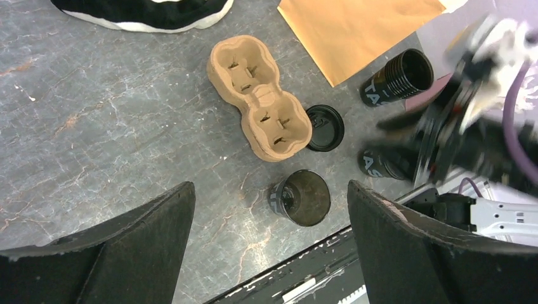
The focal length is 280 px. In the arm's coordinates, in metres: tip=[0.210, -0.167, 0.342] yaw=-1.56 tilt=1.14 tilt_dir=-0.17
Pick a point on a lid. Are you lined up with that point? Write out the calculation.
Lid: pixel (325, 118)
Where the gripper would land if lowered straight down: (195, 206)
Offset right in the image: about 0.240 m
Offset up in the image: about 0.172 m
Image right, in the arm's axes = (cos(yaw), sin(yaw)) = (cos(-1.56), sin(-1.56)) = (0.011, -1.000)
Image up, in the arm's axes = (-sin(yaw), cos(yaw)) = (1.000, 0.011)
Move = offset right * image right + offset up * image up = 0.240 * (0.011, -1.000) + 0.172 * (1.000, 0.011) = (0.175, -0.238) m
Target = tip + move = (0.210, -0.167) + (0.175, -0.238) = (0.385, -0.405) m
Length of the move = sqrt(0.175^2 + (-0.238)^2) = 0.295 m
Lined up (within 0.02 m)? 0.295 >= 0.02, so no
